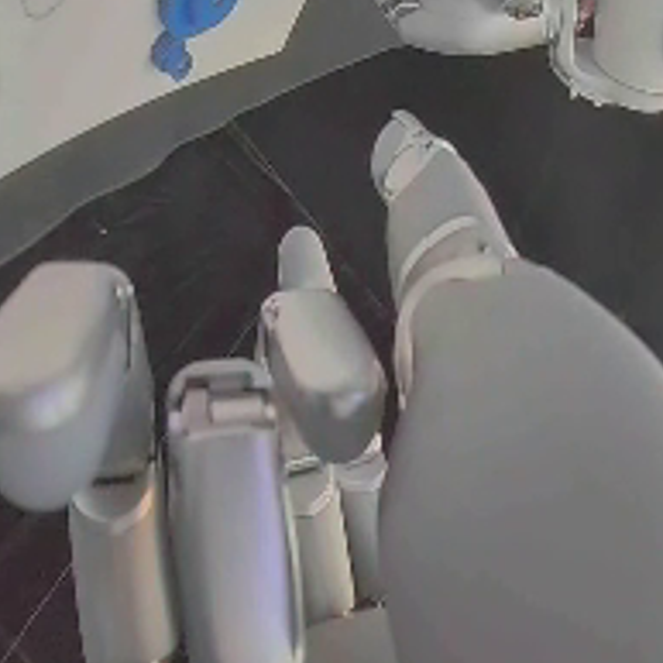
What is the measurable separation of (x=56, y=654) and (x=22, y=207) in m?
0.57

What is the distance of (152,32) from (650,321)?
3.833 feet

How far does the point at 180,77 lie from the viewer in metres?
0.27

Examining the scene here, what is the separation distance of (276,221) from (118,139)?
0.55 meters

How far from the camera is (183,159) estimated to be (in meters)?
0.75

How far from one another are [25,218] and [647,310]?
1.21 meters

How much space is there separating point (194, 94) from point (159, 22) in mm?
96

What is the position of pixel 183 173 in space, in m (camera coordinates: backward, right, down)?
(-0.752, -0.252, -0.208)

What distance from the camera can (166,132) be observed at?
0.35 metres

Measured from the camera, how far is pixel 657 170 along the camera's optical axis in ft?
2.86

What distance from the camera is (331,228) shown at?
95.0 cm

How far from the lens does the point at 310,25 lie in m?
0.42

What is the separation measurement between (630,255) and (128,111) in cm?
106.9

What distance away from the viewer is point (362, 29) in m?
0.55

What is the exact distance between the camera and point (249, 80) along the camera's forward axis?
0.41 meters

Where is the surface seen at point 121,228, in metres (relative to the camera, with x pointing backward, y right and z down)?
(-0.680, -0.325, -0.123)

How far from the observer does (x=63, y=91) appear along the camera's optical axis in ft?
0.71

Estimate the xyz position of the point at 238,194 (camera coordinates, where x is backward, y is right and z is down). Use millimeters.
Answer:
(-811, -168, -193)
